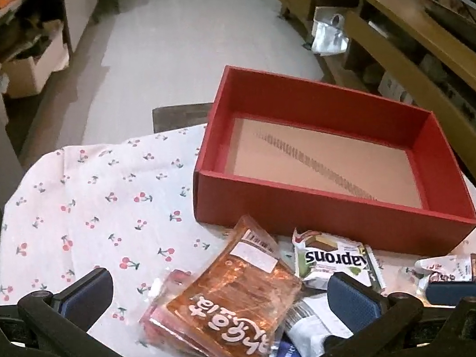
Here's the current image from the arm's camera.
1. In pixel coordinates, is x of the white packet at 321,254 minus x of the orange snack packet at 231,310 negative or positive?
Positive.
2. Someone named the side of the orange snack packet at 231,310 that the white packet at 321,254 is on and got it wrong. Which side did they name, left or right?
Left.
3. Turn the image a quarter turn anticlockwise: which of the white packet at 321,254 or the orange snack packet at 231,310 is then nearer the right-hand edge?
The orange snack packet.
